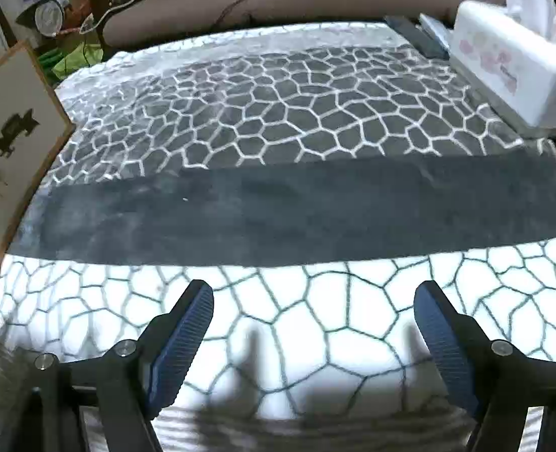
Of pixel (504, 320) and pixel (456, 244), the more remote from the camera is pixel (456, 244).
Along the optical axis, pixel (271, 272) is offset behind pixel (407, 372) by 5.1cm.
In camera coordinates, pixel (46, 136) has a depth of 30.0cm.
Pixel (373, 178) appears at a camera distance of 22.3cm.
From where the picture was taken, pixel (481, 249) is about 17.3cm away.
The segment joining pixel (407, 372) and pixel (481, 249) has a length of 9.5cm.
